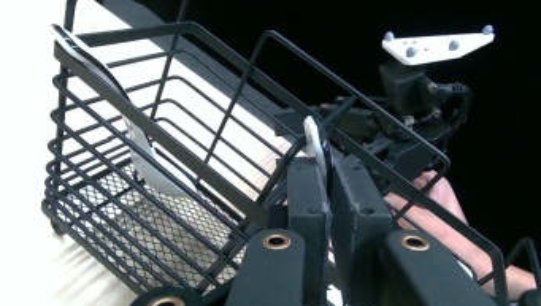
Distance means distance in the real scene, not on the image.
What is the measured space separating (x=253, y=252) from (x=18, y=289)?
0.588 ft

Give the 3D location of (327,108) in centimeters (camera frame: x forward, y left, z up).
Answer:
(29.6, -5.0, 3.8)

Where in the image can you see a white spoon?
(313, 143)

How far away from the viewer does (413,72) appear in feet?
0.80

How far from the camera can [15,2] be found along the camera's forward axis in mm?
364

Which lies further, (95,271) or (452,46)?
(452,46)

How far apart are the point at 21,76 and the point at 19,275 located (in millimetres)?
178

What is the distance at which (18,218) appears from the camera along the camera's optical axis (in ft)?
0.69

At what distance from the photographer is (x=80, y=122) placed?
283 millimetres

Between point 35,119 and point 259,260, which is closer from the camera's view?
point 259,260

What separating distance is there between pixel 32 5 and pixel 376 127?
1.204 ft

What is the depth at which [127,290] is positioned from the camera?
0.662 feet

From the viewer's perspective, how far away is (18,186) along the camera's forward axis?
0.736ft

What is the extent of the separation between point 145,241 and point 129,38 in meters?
0.13

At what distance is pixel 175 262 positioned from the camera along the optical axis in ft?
0.74

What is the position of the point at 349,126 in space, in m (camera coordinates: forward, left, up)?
(0.294, -0.069, 0.023)

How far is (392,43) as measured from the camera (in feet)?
0.85

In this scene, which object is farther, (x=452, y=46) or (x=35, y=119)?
(x=35, y=119)
